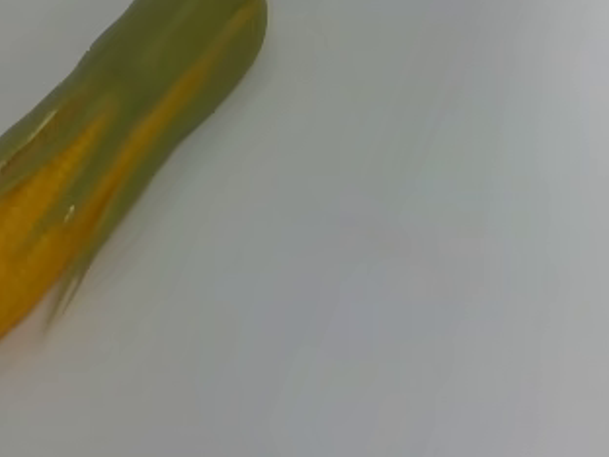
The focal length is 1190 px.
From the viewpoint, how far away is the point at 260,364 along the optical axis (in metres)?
0.399

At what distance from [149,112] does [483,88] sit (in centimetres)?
13.0

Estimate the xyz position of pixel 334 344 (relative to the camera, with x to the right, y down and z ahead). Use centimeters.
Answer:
(1.0, 3.9, 40.0)

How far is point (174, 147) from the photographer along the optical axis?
1.437 feet

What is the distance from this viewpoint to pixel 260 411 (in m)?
0.390

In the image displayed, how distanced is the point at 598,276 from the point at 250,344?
0.394 ft

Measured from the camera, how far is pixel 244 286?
0.416 metres

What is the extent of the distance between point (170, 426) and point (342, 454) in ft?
0.185

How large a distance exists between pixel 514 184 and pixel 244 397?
12.4cm

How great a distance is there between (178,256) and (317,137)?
7.0 cm

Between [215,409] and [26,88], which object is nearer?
[215,409]

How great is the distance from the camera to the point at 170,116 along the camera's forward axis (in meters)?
0.420

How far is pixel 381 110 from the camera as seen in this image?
1.490 ft

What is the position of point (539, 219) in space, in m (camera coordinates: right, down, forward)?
(0.083, -0.003, 0.419)

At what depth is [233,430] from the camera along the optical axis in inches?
15.25

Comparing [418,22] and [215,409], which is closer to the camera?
[215,409]

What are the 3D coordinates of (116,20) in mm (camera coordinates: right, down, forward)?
(-72, -79, 452)

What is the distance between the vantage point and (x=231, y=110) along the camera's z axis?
1.513 ft

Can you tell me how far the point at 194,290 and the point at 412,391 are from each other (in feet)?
0.280

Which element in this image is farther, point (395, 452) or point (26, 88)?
point (26, 88)

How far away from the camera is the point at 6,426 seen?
398 mm
